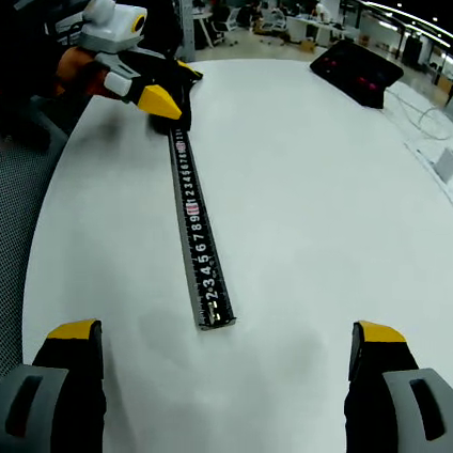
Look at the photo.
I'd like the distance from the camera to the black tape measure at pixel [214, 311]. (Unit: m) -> 0.142
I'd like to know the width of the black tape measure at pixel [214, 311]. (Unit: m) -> 0.025
